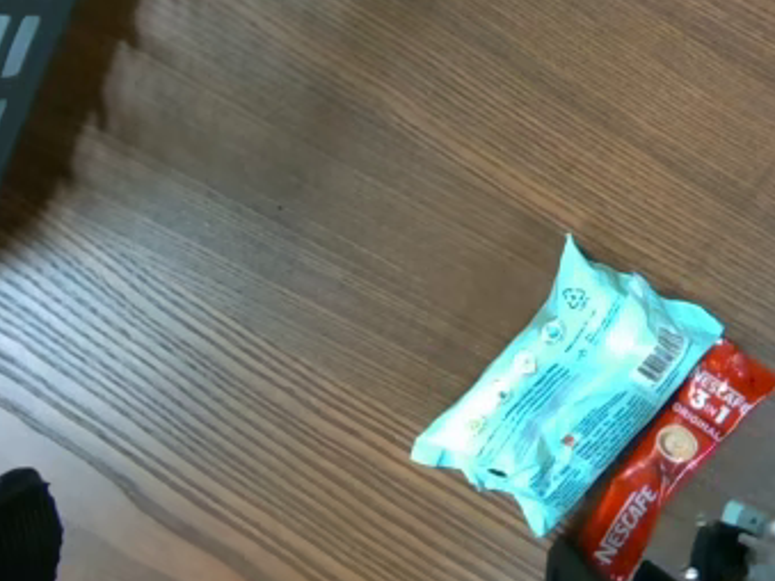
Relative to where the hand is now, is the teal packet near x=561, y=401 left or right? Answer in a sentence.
The answer is right.
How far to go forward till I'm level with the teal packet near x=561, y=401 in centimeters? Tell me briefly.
Estimated 19.4 cm.
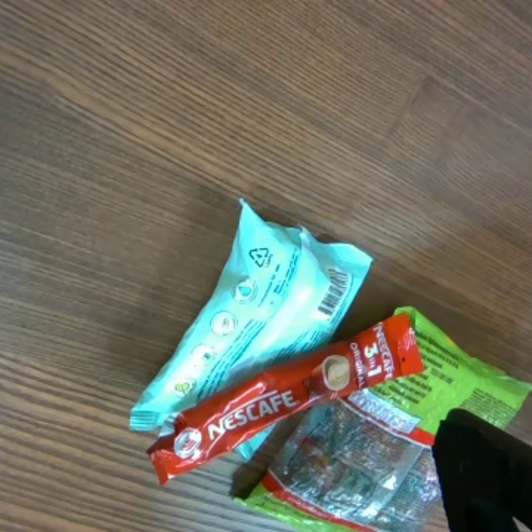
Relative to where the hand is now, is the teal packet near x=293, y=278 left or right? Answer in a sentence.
The answer is right.
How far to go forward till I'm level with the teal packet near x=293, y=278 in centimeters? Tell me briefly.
Estimated 13.0 cm.
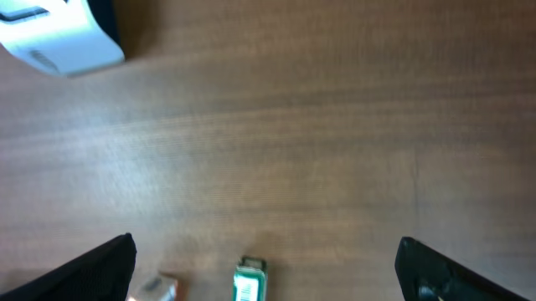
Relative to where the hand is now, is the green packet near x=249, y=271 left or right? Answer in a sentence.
The answer is left.
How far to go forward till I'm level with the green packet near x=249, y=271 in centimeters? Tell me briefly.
Estimated 9.5 cm.
